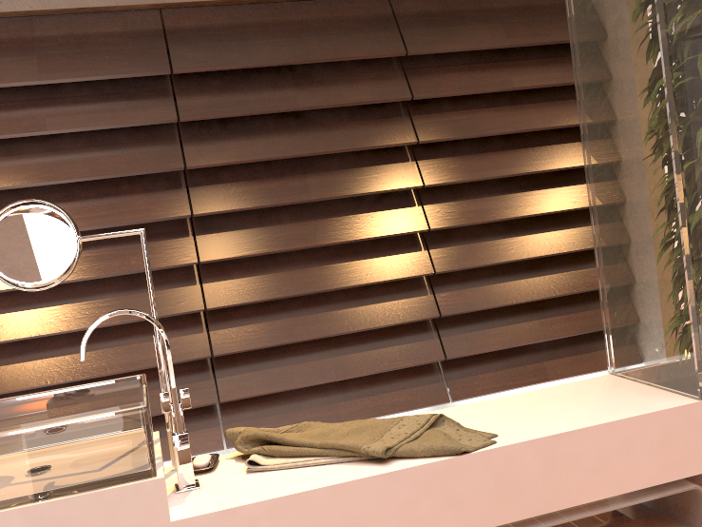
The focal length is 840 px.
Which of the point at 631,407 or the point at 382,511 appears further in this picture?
the point at 631,407

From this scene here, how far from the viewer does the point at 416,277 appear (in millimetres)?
3629

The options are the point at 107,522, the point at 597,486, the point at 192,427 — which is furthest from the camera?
the point at 192,427

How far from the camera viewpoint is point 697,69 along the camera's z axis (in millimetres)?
1687

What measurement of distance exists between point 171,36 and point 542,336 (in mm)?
2049

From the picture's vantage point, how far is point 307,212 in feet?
11.7

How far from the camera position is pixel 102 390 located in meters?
1.75

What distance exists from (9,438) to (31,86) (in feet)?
7.39

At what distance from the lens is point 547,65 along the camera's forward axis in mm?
3788

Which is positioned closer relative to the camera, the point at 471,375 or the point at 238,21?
the point at 238,21

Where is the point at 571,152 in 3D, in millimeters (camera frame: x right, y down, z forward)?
(1012, -508, 3815)

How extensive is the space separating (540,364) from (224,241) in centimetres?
153

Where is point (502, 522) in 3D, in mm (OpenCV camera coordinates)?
(292, 497, 1615)

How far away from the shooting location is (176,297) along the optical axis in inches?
134

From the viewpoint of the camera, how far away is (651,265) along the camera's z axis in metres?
1.81

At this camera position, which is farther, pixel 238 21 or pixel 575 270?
pixel 575 270

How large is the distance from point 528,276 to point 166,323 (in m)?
1.60

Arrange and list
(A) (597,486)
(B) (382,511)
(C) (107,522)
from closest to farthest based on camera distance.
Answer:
(C) (107,522), (B) (382,511), (A) (597,486)

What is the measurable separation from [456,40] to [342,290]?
3.93 ft

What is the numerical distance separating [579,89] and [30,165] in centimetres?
218

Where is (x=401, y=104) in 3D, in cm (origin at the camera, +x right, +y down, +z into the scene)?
(22, -70, 367)

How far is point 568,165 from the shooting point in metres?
3.78

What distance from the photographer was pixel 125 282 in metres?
3.40
